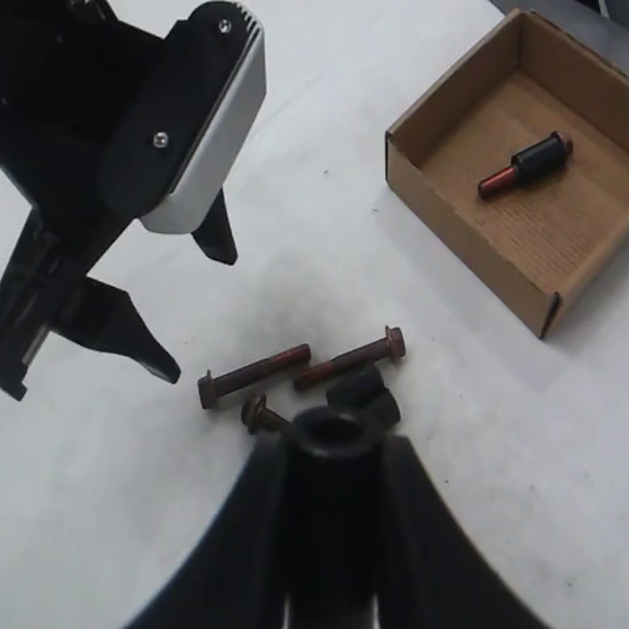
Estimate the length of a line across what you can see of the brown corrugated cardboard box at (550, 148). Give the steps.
True size ~ 13.9 cm
Opposite edges: (450, 249), (625, 74)
Apparent size = sqrt((625 - 450)**2 + (249 - 74)**2) = 247 px
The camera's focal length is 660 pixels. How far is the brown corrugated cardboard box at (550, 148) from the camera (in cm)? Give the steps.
Distance = focal length * true size / apparent size = 660 * 13.9 / 247 = 37.1 cm
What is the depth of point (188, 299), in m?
0.389
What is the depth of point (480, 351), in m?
0.362
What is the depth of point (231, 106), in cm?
19.8
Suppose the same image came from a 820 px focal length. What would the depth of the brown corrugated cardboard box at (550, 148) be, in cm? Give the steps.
Distance = focal length * true size / apparent size = 820 * 13.9 / 247 = 46.1 cm
